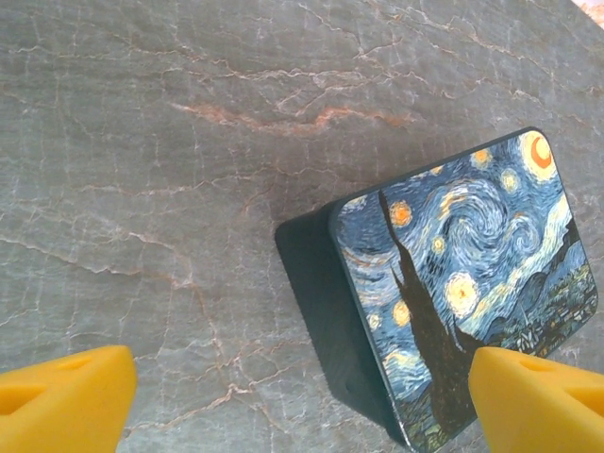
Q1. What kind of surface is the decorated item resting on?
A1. It is resting on a grey, stone-like surface with pale and rusty veins.

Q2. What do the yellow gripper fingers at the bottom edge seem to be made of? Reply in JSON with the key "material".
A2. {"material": "plastic"}

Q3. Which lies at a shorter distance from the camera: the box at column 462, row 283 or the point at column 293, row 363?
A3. The box at column 462, row 283

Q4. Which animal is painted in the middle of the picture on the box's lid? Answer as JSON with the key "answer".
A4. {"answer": "No animal is painted there; the picture shows a swirling night sky with stars."}

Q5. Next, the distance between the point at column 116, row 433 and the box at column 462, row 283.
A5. About 167 mm

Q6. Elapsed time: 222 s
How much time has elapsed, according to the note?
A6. The elapsed time is 222 seconds.

